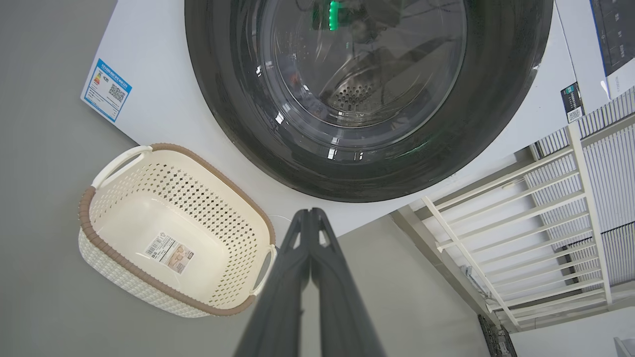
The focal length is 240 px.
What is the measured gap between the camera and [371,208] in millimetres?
508

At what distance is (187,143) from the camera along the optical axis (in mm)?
467

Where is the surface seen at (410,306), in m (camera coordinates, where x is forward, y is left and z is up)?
(1.108, -0.439, -0.621)

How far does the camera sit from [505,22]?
26.9cm

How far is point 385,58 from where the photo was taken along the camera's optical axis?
1.197 ft

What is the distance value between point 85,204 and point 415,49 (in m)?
0.48

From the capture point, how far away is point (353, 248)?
3.176 feet

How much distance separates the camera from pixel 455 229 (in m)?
1.65

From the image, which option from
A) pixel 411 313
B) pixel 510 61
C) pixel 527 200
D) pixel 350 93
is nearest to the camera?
pixel 510 61

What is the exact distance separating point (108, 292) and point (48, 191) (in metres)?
0.19

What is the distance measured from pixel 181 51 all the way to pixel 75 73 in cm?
31.4

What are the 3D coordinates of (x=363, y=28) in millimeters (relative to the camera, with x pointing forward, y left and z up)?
(347, -70, 214)

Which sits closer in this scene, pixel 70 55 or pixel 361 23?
pixel 361 23

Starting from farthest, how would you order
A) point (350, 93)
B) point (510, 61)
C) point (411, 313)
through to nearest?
point (411, 313) > point (350, 93) > point (510, 61)

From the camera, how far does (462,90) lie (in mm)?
337

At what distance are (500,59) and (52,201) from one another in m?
0.68

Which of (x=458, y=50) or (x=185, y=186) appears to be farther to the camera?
(x=185, y=186)

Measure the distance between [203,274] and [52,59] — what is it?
1.746 ft

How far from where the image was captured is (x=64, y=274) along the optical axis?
32.8cm

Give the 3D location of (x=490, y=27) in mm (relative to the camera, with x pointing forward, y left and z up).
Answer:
(283, -214, 181)

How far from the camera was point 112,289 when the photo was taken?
36.0cm

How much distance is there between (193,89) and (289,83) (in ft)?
0.54

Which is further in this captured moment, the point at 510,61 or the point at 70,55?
the point at 70,55
